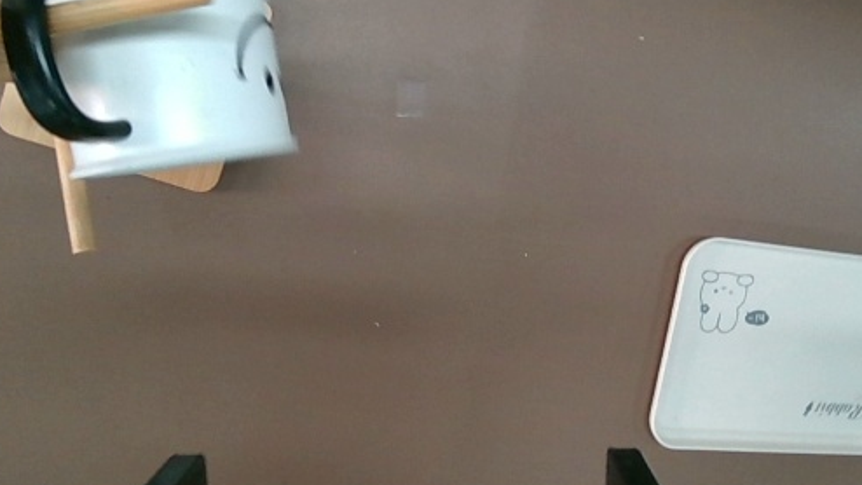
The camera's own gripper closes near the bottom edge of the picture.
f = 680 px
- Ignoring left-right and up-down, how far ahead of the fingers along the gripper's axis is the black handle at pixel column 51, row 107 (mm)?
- 66mm
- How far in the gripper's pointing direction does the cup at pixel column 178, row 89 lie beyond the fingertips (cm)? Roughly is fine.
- 10cm
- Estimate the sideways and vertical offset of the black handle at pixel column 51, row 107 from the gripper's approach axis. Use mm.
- left: 123mm, then up: 91mm
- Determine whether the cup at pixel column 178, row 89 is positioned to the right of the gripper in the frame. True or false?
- false
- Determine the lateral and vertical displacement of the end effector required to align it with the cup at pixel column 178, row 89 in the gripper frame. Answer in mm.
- left: 92mm, then up: 100mm
